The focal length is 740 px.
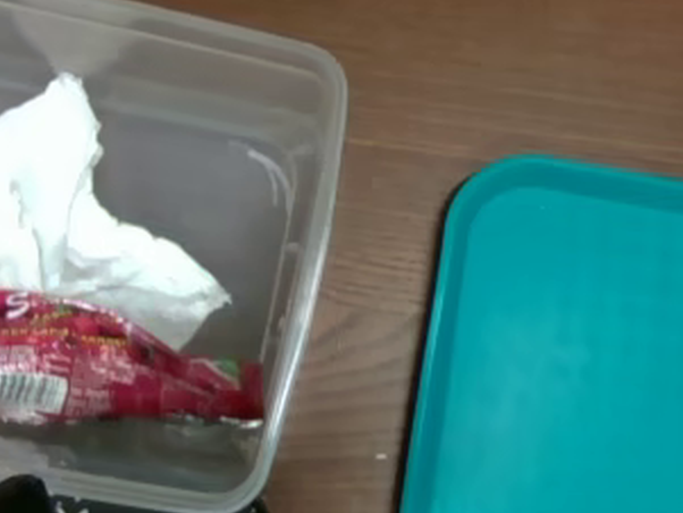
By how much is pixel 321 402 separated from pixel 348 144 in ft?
0.447

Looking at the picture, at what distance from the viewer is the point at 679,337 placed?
37.9 cm

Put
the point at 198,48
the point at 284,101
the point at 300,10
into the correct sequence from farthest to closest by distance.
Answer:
the point at 300,10
the point at 284,101
the point at 198,48

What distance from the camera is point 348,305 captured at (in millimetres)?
381

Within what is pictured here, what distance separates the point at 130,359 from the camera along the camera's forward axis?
1.126 ft

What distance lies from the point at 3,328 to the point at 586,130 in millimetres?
308

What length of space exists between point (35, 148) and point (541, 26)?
27.5 cm

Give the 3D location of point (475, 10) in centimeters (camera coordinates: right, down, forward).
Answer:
(7.7, -14.0, 41.3)

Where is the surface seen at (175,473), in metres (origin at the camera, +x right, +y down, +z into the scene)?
(-0.074, 0.099, 0.344)

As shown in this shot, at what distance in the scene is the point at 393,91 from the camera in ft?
1.322

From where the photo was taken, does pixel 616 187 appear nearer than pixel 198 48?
No

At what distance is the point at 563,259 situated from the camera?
15.15 inches

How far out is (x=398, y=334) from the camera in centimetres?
37.9

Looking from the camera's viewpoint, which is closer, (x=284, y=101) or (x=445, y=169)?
(x=284, y=101)

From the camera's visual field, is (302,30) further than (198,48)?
Yes

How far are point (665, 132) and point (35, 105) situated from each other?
0.330 meters

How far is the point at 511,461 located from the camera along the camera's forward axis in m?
0.366

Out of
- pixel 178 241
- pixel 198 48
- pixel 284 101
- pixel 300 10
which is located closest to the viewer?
pixel 198 48

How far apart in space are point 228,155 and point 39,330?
0.406ft

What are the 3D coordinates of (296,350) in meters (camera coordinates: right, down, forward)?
(-0.020, 0.043, 0.340)

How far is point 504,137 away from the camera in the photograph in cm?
40.0

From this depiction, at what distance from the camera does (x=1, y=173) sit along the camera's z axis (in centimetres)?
35.7

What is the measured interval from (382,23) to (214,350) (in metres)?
0.199
